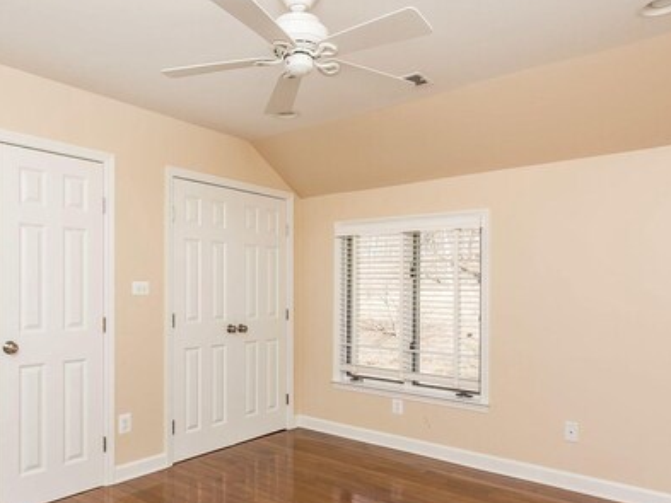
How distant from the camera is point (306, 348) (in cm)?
491

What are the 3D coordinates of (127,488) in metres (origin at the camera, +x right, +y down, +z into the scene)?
(-1.36, 1.54, 3.25)

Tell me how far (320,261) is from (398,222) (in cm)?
86

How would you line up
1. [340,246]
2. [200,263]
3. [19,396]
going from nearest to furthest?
1. [19,396]
2. [200,263]
3. [340,246]

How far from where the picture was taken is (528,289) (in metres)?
3.80

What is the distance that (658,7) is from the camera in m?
2.45

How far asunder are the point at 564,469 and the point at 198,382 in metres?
2.65

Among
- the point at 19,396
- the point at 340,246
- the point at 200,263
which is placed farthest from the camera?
the point at 340,246

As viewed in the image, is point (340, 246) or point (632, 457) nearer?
point (632, 457)

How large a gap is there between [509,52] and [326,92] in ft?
3.55

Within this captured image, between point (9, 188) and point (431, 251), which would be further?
point (431, 251)

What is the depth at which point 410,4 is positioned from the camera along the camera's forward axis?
2.40 metres

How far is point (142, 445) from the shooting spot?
3.53m

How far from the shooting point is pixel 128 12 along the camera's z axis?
2.42m

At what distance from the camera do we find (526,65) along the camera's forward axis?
306 centimetres

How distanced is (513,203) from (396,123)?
1002mm

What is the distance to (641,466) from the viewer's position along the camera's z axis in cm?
330

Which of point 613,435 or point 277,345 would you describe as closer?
point 613,435

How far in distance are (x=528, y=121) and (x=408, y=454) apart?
2.57 m

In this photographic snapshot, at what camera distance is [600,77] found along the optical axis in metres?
3.05

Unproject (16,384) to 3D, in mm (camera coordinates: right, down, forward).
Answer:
(-1854, 773, 2902)

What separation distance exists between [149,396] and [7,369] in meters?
0.99

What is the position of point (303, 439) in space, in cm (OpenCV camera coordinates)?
(-29, 163, 447)
